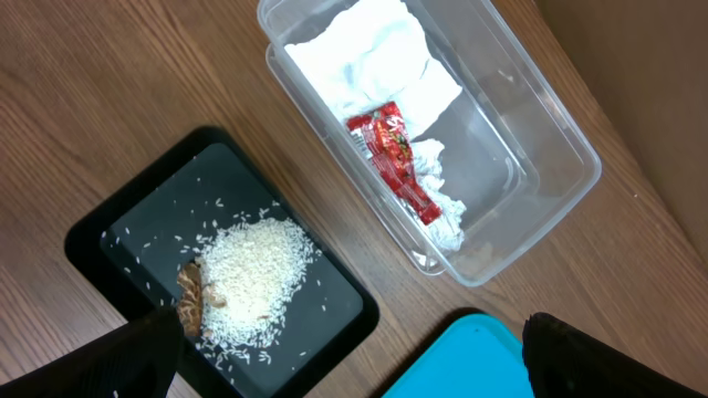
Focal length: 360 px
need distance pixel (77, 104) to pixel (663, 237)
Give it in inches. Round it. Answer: It's about 29 in.
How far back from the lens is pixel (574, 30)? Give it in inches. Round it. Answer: Somewhere near 17 in.
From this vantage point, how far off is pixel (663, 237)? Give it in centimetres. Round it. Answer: Maybe 48 cm.
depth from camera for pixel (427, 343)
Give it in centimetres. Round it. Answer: 42 cm or so.
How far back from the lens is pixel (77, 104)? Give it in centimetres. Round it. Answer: About 37 cm.
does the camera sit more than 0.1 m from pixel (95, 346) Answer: no
